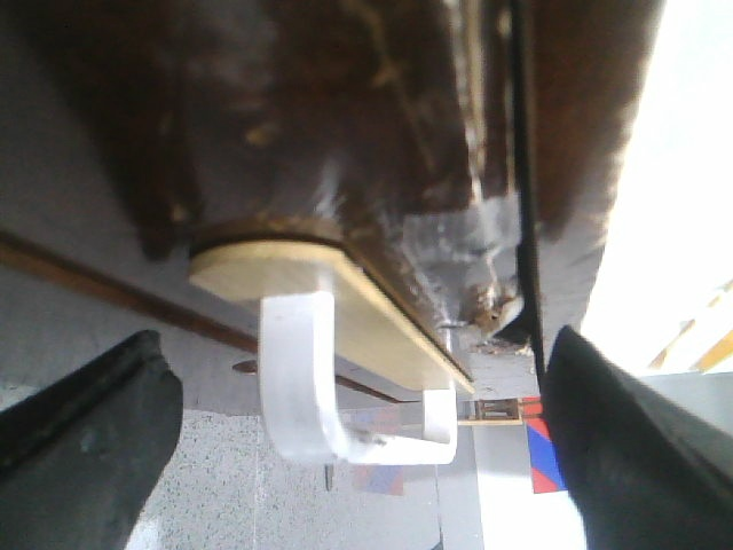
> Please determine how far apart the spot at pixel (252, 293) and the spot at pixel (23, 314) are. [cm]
5.6 cm
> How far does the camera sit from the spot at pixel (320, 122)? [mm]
63 mm
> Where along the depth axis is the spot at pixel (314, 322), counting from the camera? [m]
0.107 m
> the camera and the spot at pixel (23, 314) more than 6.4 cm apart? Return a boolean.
True
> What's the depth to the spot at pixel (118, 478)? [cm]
8.3 cm
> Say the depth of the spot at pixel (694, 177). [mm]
82 mm
